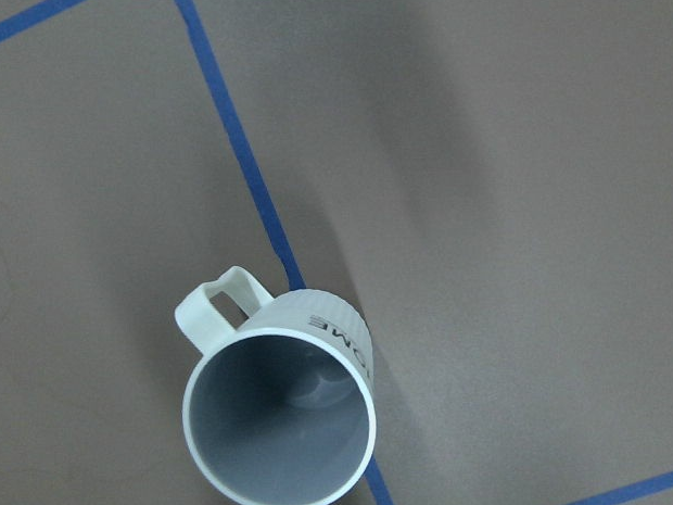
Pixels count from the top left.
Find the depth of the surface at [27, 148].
Approximately 31.0 centimetres.
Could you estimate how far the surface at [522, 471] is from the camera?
Approximately 30.6 centimetres.
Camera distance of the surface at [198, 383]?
Approximately 21.2 centimetres.
